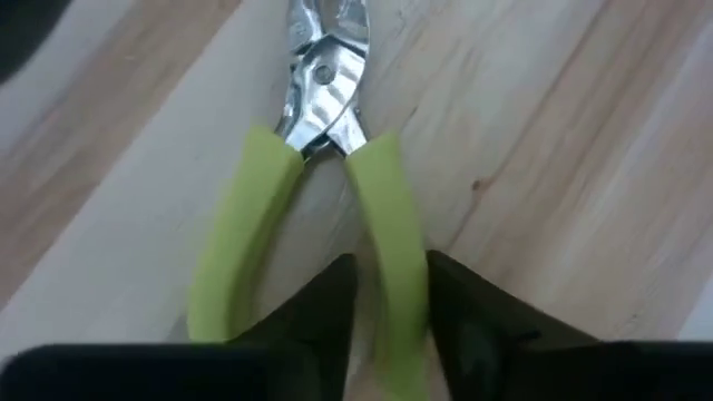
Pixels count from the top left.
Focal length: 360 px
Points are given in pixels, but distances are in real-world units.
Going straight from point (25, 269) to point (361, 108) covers 11.0 centimeters.
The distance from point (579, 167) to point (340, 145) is 7.8 centimeters.
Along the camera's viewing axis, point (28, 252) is 10.4 centimeters out.
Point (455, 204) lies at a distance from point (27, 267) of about 12.8 centimeters.
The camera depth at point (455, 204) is 11.2 centimeters.
